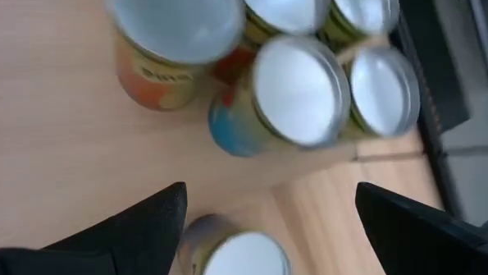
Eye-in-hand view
Give the distance from the end effector fingertips to the loose can located at 239,263. [m]
0.105
